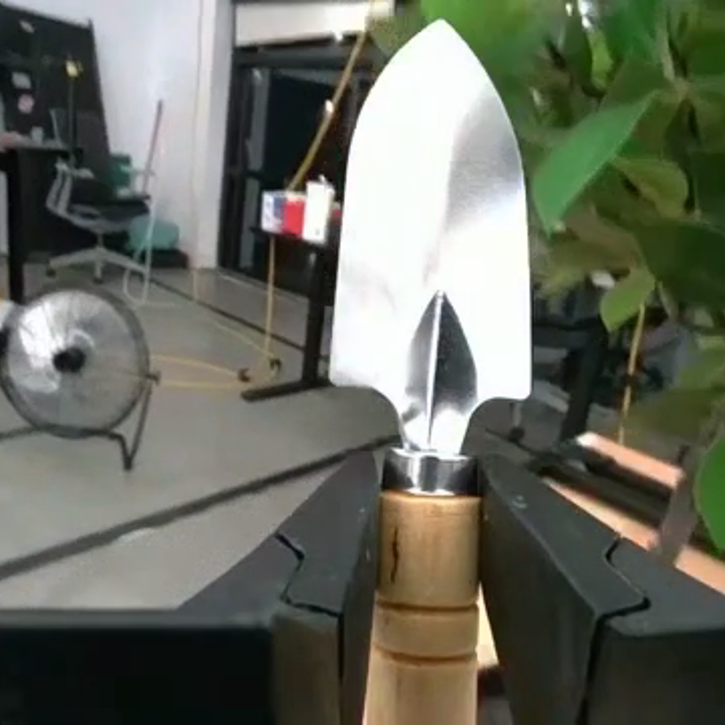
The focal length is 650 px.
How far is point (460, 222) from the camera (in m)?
0.108
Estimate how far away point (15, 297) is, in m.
3.447
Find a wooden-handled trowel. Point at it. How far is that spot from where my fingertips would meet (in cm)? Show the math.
Where the fingertips would meet: at (423, 483), depth ≈ 11.0 cm
Wooden-handled trowel: at (429, 345), depth ≈ 10.6 cm
Forward = object depth − fingertip depth = 10.6 − 11.0 = -0.4 cm
Right of the fingertips ≈ 0.1 cm
Down from the fingertips ≈ -2.3 cm
Straight-line distance = √(forward² + right² + down²) = √((-0.4)² + 0.1² + (-2.3)²) = 2.3 cm
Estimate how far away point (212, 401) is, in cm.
296.9
